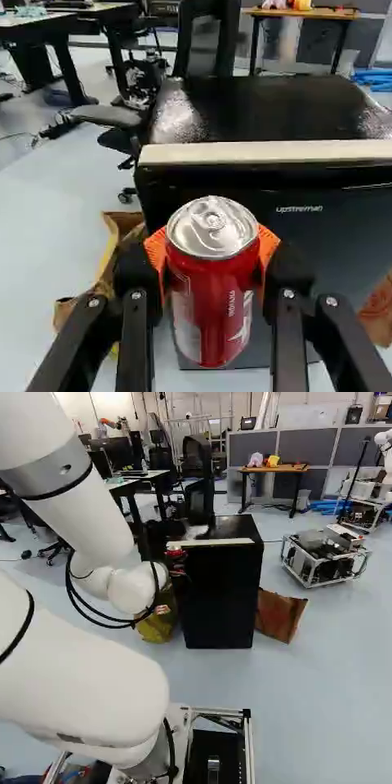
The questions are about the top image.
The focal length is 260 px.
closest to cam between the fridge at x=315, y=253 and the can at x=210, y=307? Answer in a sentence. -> From the camera's viewpoint, the closer of the fridge at x=315, y=253 and the can at x=210, y=307 is the can.
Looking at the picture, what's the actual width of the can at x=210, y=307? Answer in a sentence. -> The can at x=210, y=307 is approximately 4.8 cm in width.
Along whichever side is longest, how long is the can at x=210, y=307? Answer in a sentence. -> Along its longest axis, the can at x=210, y=307 measures 11.8 cm.
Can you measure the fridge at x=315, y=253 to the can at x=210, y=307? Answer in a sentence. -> The distance from the fridge at x=315, y=253 to the can at x=210, y=307 is 35.6 cm.
